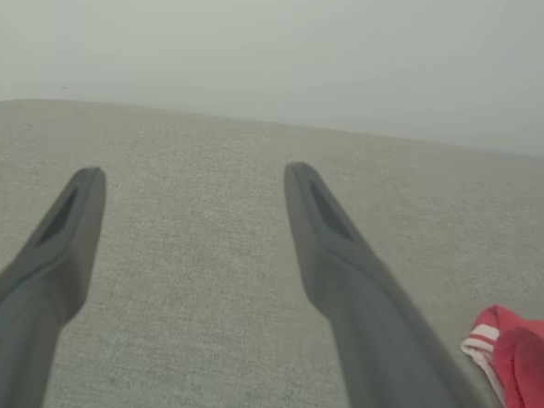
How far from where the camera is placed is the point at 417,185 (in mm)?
402

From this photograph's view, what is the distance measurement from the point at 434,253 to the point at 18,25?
64.7cm

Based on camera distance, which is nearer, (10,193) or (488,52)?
(10,193)

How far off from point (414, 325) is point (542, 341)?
209 millimetres

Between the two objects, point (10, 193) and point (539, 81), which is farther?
point (539, 81)

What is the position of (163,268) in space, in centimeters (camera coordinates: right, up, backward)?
(-6.8, -4.0, -28.2)

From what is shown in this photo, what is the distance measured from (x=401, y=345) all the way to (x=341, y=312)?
12 mm

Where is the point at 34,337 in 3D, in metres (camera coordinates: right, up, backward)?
(-0.037, -0.021, -0.069)

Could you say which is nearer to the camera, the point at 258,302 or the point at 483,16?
the point at 258,302

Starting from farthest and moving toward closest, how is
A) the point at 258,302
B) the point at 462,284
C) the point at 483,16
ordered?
the point at 483,16 > the point at 462,284 > the point at 258,302

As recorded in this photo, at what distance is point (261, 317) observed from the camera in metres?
0.264

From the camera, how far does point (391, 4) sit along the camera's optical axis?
581 mm

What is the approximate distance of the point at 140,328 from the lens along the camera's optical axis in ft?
0.807

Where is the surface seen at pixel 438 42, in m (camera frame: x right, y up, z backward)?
(0.220, 0.216, -0.607)

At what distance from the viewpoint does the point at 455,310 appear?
28.8 centimetres

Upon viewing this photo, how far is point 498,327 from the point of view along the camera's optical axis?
27.0 cm

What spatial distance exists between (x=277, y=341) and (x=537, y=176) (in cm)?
32.6

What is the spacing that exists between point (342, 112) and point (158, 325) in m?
0.496

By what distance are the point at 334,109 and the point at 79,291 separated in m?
0.619

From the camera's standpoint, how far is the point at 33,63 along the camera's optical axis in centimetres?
65.6

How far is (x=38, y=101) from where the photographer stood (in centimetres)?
48.9

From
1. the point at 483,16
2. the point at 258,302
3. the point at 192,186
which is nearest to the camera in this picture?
the point at 258,302

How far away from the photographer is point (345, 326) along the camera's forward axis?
0.249ft
